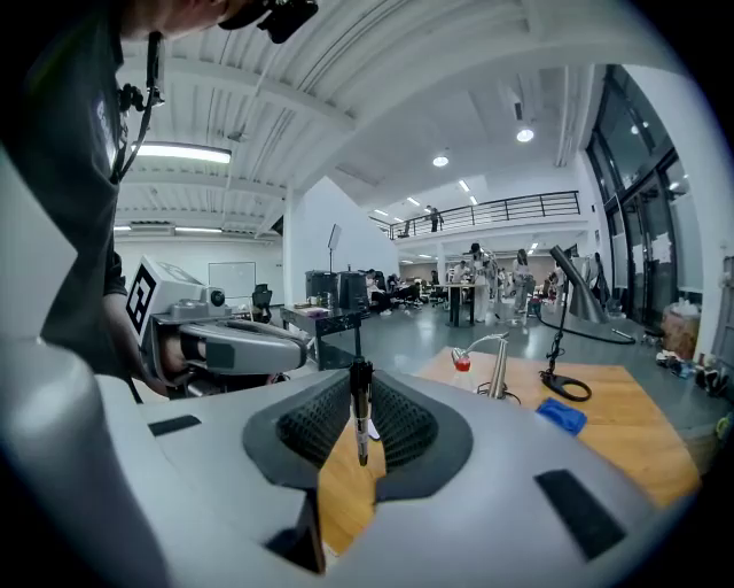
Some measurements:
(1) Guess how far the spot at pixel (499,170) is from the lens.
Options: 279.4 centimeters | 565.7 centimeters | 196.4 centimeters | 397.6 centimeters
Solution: 397.6 centimeters
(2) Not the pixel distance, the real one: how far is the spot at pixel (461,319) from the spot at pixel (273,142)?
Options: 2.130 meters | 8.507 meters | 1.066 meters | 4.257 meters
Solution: 4.257 meters
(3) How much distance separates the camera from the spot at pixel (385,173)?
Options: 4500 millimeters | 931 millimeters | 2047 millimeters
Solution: 4500 millimeters
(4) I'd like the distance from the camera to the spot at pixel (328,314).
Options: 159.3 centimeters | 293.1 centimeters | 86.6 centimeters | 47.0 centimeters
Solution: 159.3 centimeters
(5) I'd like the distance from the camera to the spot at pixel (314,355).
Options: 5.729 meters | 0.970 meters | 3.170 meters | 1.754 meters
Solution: 1.754 meters
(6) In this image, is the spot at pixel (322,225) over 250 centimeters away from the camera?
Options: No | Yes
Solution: Yes
